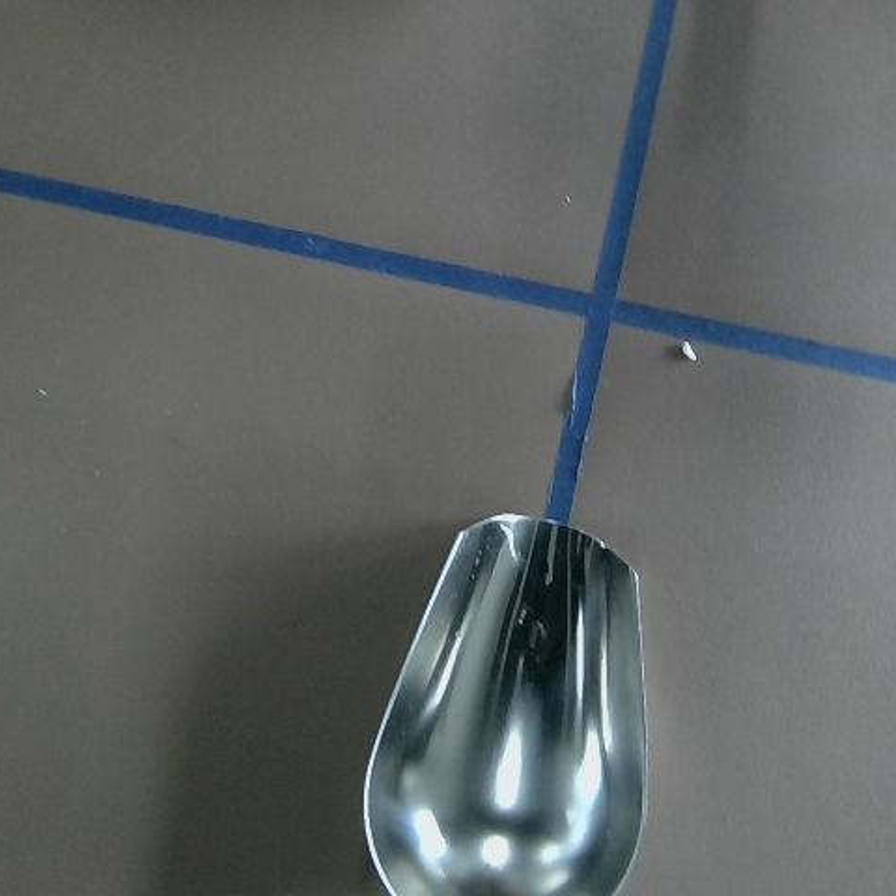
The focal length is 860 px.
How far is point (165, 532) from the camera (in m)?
0.35
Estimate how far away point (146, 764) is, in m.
0.34
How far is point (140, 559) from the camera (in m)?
0.35
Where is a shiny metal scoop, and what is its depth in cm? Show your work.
Pixel: (508, 764)
Endpoints: (389, 705), (643, 705)
Size in pixels = 643 − 389 = 254 px
True size ≈ 9.6 cm
Depth = focal length × true size ÷ size in pixels = 860 × 9.6 ÷ 254 = 32.5 cm
